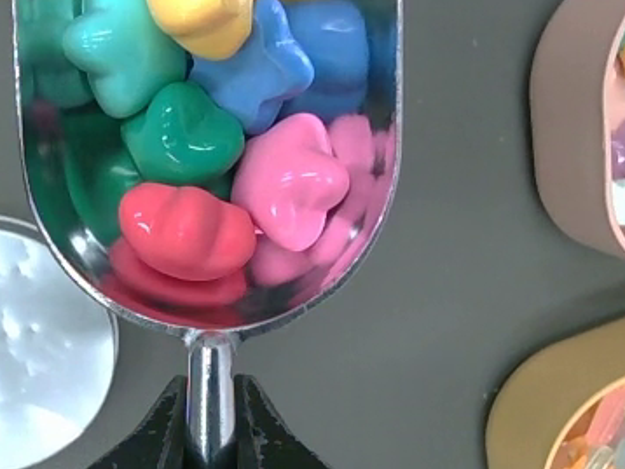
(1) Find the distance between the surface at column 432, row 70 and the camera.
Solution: 24.2 centimeters or so.
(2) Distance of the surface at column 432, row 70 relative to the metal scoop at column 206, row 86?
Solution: They're about 14.4 centimeters apart.
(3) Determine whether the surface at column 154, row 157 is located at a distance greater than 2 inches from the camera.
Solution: Yes
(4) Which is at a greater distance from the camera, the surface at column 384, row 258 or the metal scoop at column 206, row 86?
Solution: The surface at column 384, row 258 sits farther back.
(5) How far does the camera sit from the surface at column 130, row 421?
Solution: Roughly 22.9 centimeters from the viewpoint.
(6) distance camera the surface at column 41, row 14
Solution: It's 10.2 centimeters away.
